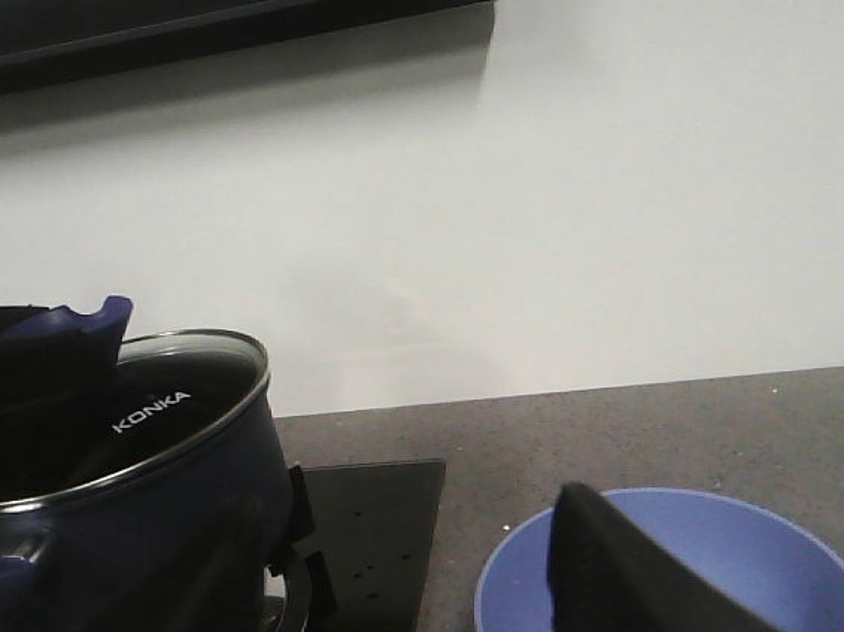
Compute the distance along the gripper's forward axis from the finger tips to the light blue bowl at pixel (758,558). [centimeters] 17.5cm
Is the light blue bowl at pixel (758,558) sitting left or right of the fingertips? right
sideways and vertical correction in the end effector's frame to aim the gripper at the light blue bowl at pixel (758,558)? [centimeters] right: 15.8cm, down: 13.7cm
